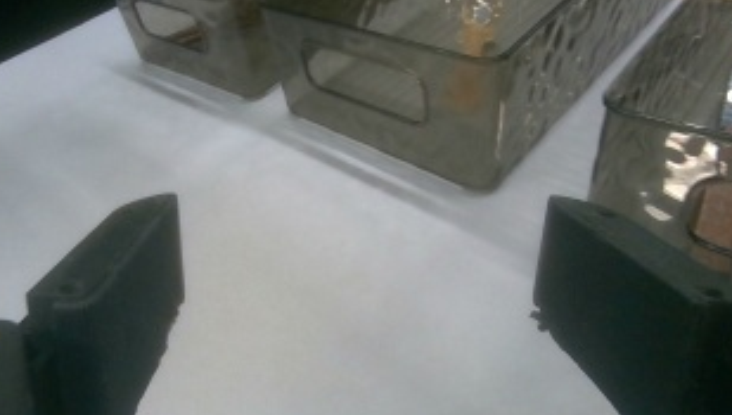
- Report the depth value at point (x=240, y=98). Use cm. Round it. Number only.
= 36
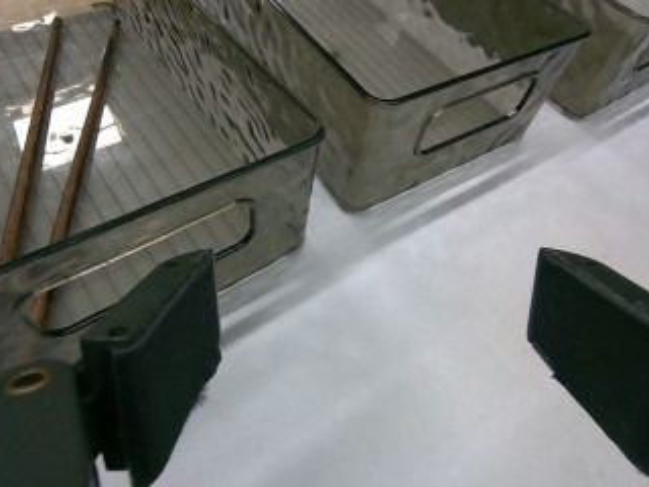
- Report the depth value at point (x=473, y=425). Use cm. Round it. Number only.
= 19
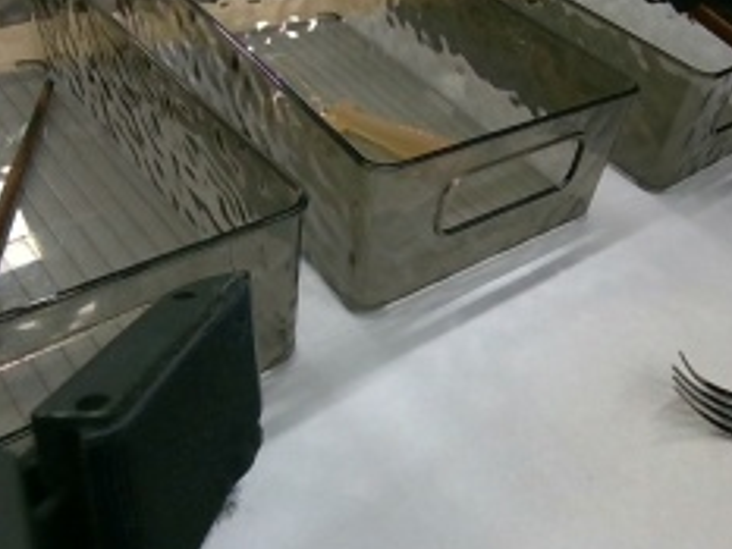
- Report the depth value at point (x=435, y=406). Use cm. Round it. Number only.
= 26
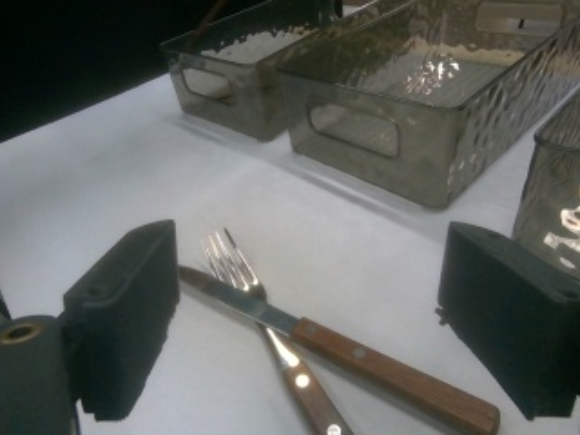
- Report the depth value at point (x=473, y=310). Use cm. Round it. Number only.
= 9
